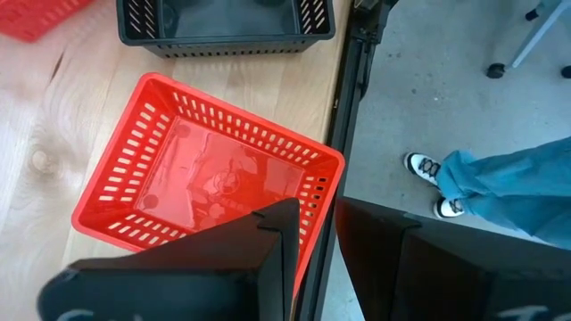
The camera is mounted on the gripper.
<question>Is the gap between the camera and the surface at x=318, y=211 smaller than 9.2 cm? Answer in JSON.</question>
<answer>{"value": false}</answer>
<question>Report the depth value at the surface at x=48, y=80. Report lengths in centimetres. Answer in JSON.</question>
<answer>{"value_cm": 24.0}</answer>
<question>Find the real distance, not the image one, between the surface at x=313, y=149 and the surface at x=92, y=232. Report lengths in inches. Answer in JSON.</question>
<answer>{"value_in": 6.2}</answer>
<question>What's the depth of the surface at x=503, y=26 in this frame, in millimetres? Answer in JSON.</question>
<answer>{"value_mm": 1294}</answer>
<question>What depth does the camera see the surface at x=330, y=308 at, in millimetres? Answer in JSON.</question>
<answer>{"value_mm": 1064}</answer>
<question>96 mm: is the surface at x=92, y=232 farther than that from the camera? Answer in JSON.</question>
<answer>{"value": true}</answer>
